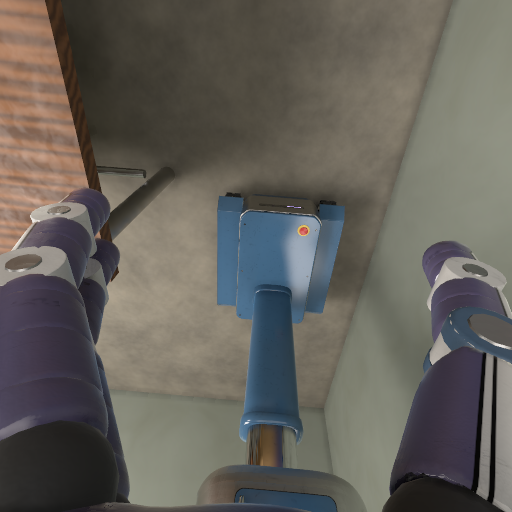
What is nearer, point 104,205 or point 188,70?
point 104,205

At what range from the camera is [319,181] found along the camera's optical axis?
1329 millimetres

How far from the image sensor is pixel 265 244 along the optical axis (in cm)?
120.7

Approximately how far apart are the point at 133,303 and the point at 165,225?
58.9 cm

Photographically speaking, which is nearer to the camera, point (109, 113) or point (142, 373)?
point (109, 113)

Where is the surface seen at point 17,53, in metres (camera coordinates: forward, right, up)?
(0.517, -0.416, 0.353)

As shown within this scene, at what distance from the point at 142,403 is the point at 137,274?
1097 millimetres

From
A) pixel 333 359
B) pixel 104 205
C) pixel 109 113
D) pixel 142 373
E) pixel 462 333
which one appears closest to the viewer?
pixel 462 333

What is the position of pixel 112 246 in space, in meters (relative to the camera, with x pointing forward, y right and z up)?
(0.131, -0.063, 0.004)

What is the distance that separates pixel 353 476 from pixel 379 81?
5.994ft

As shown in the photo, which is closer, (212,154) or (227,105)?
(227,105)

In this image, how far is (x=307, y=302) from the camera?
1.431 meters

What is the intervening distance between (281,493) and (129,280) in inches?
57.05

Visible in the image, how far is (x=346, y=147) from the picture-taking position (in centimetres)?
124.9

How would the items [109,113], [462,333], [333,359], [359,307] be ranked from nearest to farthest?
[462,333] < [109,113] < [359,307] < [333,359]

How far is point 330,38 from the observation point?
106.0 cm

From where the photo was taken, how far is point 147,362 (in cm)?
204.6

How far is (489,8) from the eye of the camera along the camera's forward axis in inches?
32.05

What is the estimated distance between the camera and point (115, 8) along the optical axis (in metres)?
1.049

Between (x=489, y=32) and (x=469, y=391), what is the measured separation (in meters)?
1.145

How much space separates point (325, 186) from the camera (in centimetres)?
134.0

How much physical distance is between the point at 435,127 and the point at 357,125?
285mm

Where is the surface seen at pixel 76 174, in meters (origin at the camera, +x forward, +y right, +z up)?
(0.626, -0.378, 0.172)
